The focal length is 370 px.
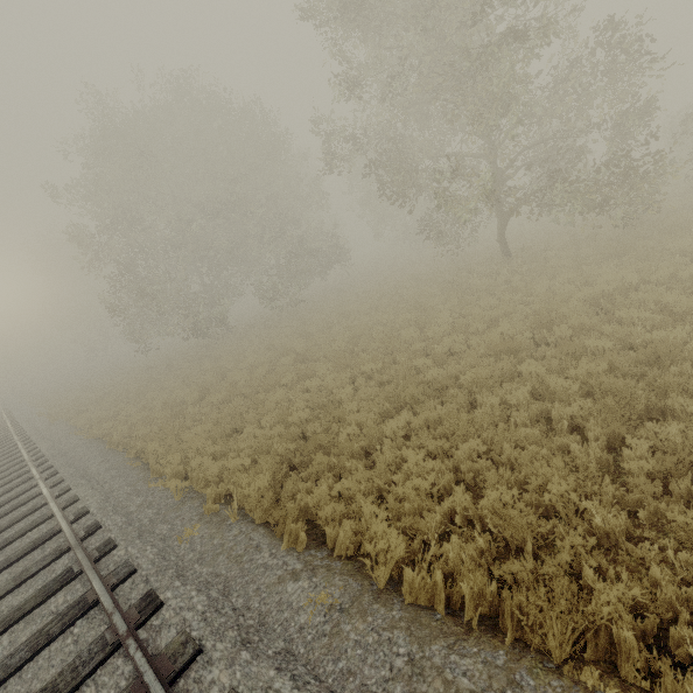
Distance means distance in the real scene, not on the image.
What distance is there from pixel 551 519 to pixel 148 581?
587 cm

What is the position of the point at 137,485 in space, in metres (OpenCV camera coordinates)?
(-5.25, 3.49, 9.43)

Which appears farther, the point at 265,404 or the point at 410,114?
the point at 410,114

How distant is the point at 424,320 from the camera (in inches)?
547

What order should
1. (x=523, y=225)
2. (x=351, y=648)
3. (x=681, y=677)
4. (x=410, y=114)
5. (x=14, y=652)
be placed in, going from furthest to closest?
1. (x=523, y=225)
2. (x=410, y=114)
3. (x=14, y=652)
4. (x=351, y=648)
5. (x=681, y=677)

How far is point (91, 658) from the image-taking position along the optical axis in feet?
15.3

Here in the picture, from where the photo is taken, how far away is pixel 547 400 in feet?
24.3

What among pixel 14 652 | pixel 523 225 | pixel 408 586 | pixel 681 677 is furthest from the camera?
pixel 523 225

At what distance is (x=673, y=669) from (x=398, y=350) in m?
9.34

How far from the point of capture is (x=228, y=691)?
377 cm

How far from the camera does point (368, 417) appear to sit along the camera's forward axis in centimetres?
862

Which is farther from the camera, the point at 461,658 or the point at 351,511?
the point at 351,511

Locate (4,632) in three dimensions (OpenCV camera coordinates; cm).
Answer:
(-526, 440, 581)

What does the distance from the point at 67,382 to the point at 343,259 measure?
3424 cm

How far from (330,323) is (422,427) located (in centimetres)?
1253

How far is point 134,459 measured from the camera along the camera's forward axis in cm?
1179

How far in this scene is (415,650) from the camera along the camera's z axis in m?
3.62

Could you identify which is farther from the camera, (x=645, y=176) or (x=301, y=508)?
(x=645, y=176)

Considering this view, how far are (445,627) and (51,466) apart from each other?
14.5 meters

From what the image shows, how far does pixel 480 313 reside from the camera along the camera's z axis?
39.9 ft
